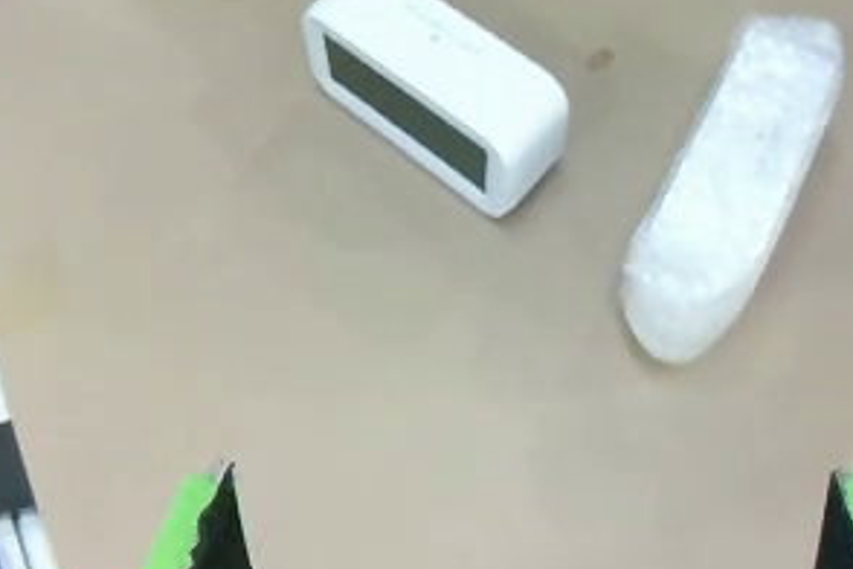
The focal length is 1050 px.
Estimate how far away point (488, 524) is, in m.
0.451
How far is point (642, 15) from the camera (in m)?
0.586
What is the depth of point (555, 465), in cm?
46.4
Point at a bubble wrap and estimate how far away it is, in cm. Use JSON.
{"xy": [703, 242], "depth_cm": 43.0}
